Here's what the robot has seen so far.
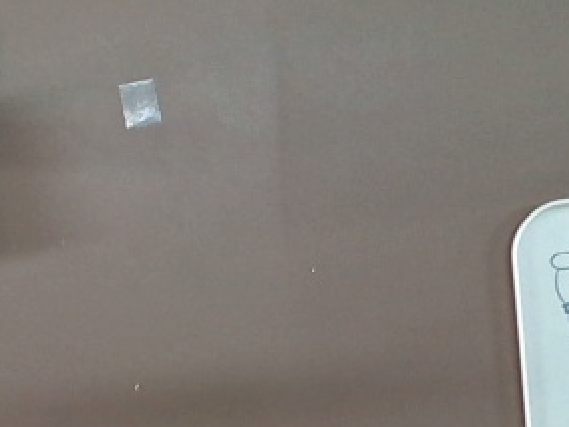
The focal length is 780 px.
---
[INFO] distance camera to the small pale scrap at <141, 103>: 53.4 cm
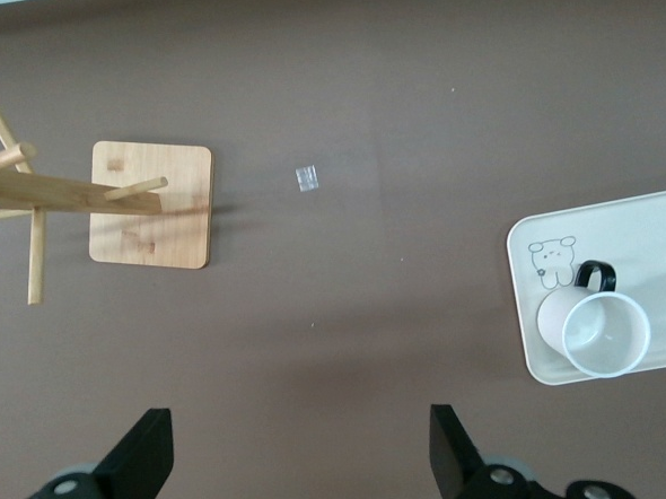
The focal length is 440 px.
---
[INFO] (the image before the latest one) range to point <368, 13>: 55.1 cm
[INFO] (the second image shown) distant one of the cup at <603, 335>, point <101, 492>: the cup at <603, 335>
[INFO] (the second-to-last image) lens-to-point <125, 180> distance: 53.1 cm
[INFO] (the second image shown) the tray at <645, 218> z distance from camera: 55.2 cm
